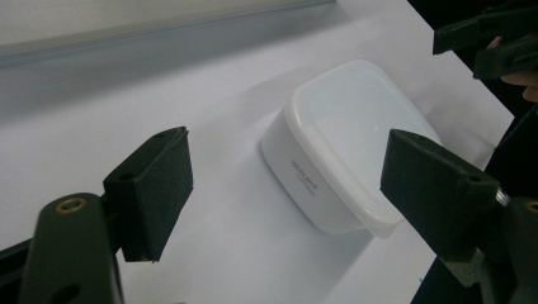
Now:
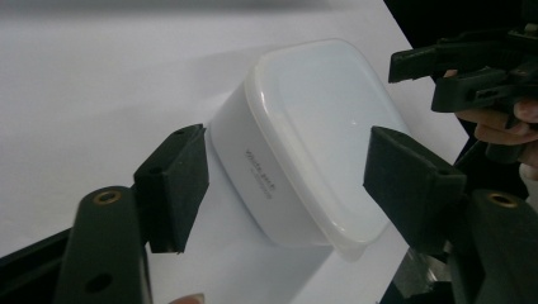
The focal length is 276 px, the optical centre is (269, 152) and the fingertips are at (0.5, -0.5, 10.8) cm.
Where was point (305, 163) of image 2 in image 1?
[337, 165]
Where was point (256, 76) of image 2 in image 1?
[293, 103]
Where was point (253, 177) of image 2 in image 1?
[299, 181]
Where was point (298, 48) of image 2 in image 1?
[323, 74]
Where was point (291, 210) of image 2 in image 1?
[332, 204]
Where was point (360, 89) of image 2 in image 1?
[381, 97]
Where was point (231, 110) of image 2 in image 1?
[276, 131]
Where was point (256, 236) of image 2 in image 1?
[307, 227]
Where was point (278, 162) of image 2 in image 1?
[316, 167]
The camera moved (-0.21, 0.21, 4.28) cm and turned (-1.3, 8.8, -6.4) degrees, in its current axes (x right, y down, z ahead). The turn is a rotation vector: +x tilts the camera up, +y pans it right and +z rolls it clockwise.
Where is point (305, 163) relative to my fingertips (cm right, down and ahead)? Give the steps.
Match in image 1: (337, 165)
Lens distortion: small
Corrected for the turn = (337, 165) rotated by (1.3, -8.8, 6.4) degrees = (292, 163)
Parallax in x = 292 − 305 = -13 px
Pixels from centre = 292 − 269 = 23 px
Depth = (focal length × move right − pixels from centre × move ahead) / parallax = (276 × (-0.21) − 23 × 4.28) / (-13) = (-57.96 − 98.44) / (-13) = -156.4 / (-13) = 12.0 cm
Right of the camera = (x − centre x) × depth / focal length = (305 − 269) × 12.0 / 276 = 1.6 cm
Down from the camera = (y − centre y) × depth / focal length = (163 − 152) × 12.0 / 276 = 0.5 cm
From the fingertips = (right, down, depth) − fingertips = (1.6, 0.5, 12.0) − (0.5, -0.5, 10.8) = (1.1, 1.0, 1.2) cm
Would closing now pinch that exact spot? maybe
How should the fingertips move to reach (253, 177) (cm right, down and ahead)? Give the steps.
Match in image 1: (299, 181)
Lens distortion: small
Corrected for the turn = (299, 181) rotated by (1.3, -8.8, 6.4) degrees = (254, 175)
Parallax in y = 175 − 177 = -2 px, too small to triangulate
Estimated depth ≈ 15.7 cm
Right of the camera = (x − centre x) × depth / focal length = (253 − 269) × 15.7 / 276 = -0.9 cm
Down from the camera = (y − centre y) × depth / focal length = (177 − 152) × 15.7 / 276 = 1.4 cm
From the fingertips = (right, down, depth) − fingertips = (-0.9, 1.4, 15.7) − (0.5, -0.5, 10.8) = (-1.4, 1.9, 4.9) cm
Would closing now pinch that exact spot? no
